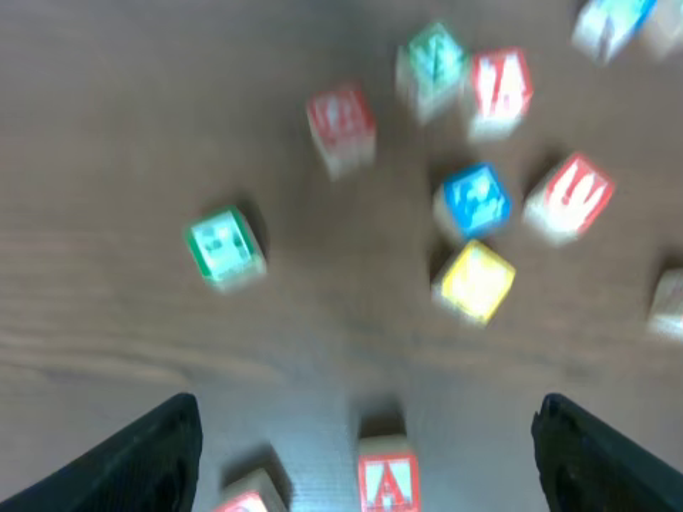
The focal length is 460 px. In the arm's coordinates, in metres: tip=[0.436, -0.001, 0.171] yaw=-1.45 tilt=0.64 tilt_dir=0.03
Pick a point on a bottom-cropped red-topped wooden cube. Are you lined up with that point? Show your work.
Bottom-cropped red-topped wooden cube: at (387, 462)
Spot straight below the gripper: (341, 368)
Error right in the image ~ 0.024 m
Error up in the image ~ -0.044 m
Image right, in the arm's axes = (cos(yaw), sin(yaw)) = (cos(-1.45), sin(-1.45)) = (0.121, -0.993)
Image up, in the arm's axes = (-sin(yaw), cos(yaw)) = (0.993, 0.121)
Move = error right * image right + error up * image up = 0.024 * (0.121, -0.993) + (-0.044) * (0.993, 0.121) = (-0.041, -0.029) m
New position = tip + move = (0.436, -0.001) + (-0.041, -0.029) = (0.395, -0.030) m
Length of the move = sqrt((-0.041)**2 + (-0.029)**2) = 0.050 m
Lined up (within 0.02 m)? 0.050 >= 0.02, so no
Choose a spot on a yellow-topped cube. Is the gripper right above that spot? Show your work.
Yellow-topped cube: at (473, 283)
Spot straight below the gripper: (341, 368)
Error right in the image ~ 0.068 m
Error up in the image ~ 0.046 m
Image right, in the arm's axes = (cos(yaw), sin(yaw)) = (cos(-1.45), sin(-1.45)) = (0.121, -0.993)
Image up, in the arm's axes = (-sin(yaw), cos(yaw)) = (0.993, 0.121)
Move = error right * image right + error up * image up = 0.068 * (0.121, -0.993) + 0.046 * (0.993, 0.121) = (0.054, -0.062) m
New position = tip + move = (0.436, -0.001) + (0.054, -0.062) = (0.490, -0.063) m
Length of the move = sqrt(0.054**2 + (-0.062)**2) = 0.082 m
Lined up (within 0.02 m)? 0.082 >= 0.02, so no
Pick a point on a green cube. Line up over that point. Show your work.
Green cube: at (224, 246)
Spot straight below the gripper: (341, 368)
Error right in the image ~ -0.063 m
Error up in the image ~ 0.063 m
Image right, in the arm's axes = (cos(yaw), sin(yaw)) = (cos(-1.45), sin(-1.45)) = (0.121, -0.993)
Image up, in the arm's axes = (-sin(yaw), cos(yaw)) = (0.993, 0.121)
Move = error right * image right + error up * image up = -0.063 * (0.121, -0.993) + 0.063 * (0.993, 0.121) = (0.055, 0.070) m
New position = tip + move = (0.436, -0.001) + (0.055, 0.070) = (0.491, 0.069) m
Length of the move = sqrt(0.055**2 + 0.070**2) = 0.089 m
Lined up already (within 0.02 m)? 0.089 >= 0.02, so no
